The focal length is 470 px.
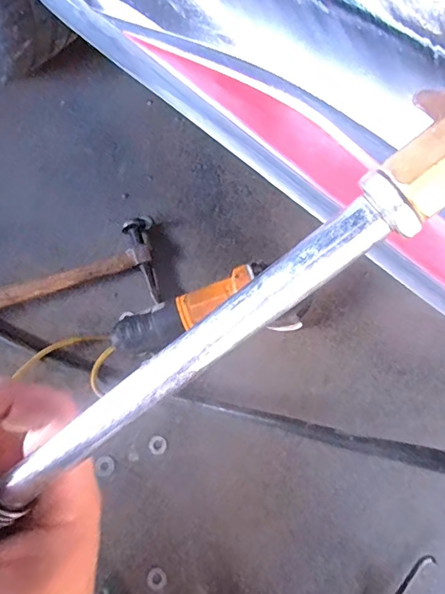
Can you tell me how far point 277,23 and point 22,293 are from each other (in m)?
0.585

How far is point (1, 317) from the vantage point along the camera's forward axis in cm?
68.9

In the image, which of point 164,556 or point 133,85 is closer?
point 164,556

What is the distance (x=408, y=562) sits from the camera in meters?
0.610

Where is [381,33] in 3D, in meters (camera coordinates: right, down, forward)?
(0.058, -0.097, 0.167)

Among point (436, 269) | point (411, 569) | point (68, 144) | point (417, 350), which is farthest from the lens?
point (68, 144)

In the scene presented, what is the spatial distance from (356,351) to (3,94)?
716 mm

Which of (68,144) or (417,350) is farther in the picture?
(68,144)

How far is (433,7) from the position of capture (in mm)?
140

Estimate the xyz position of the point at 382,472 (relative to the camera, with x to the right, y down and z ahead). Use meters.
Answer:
(0.218, 0.239, 0.638)

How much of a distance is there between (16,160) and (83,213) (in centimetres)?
14.9

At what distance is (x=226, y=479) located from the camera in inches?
25.40

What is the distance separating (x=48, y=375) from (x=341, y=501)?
0.441 meters

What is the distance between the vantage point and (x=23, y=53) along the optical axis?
0.635m

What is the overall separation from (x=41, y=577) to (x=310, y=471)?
1.647ft

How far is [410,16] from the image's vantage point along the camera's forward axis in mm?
149

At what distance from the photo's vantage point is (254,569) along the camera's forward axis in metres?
0.600

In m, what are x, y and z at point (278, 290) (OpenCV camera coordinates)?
(0.019, -0.002, 0.156)

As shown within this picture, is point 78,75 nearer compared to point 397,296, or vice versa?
point 397,296

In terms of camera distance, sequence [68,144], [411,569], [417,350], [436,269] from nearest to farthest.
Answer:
[436,269], [411,569], [417,350], [68,144]

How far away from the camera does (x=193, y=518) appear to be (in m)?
0.628

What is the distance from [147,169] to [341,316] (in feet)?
1.331

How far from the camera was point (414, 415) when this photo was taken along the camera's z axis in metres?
0.662
